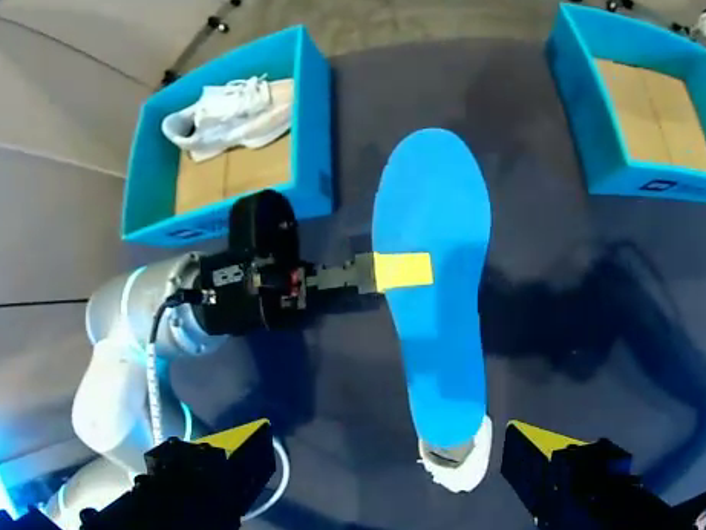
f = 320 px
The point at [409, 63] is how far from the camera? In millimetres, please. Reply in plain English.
The distance from the camera to the point at [409, 63] is 502 mm.
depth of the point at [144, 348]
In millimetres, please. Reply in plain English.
The camera depth at the point at [144, 348] is 243 mm.
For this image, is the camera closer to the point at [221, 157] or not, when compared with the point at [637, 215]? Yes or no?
No.
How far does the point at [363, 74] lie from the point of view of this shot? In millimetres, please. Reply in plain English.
The point at [363, 74] sits 523 mm from the camera.
